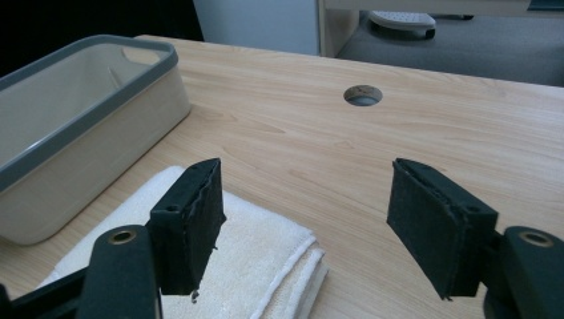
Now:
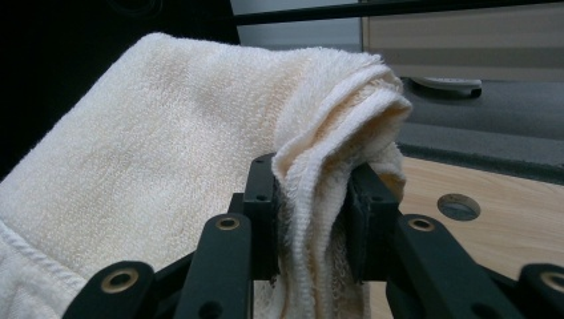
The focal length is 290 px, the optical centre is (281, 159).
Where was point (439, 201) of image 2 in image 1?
[347, 93]
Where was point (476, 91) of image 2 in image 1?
[431, 31]
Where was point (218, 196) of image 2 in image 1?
out of view
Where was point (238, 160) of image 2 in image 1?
out of view
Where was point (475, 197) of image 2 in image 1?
[380, 87]
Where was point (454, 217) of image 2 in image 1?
[357, 104]
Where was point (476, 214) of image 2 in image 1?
[377, 101]
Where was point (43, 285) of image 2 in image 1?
out of view
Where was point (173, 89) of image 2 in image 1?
out of view
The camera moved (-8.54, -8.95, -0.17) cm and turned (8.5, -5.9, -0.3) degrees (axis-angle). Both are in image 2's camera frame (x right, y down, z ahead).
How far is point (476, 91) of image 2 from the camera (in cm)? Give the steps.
Same point in image 1: (431, 31)
Lens distortion: small
With the camera's turn undone = (431, 31) rotated by (-8.5, 5.9, 0.3) degrees = (462, 75)
Parallax in y = 75 - 91 = -16 px
Pixels from centre = 75 - 159 = -84 px
Depth = (focal length × move down - pixels from centre × move ahead) / parallax = (290 × (-8.95) - (-84) × (-0.17)) / (-16) = (-2595.5 - 14.28) / (-16) = -2609.78 / (-16) = 163.1 cm
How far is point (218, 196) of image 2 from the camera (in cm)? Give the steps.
Same point in image 1: out of view, so can't triangulate
Estimated depth ≈ 9.8 cm
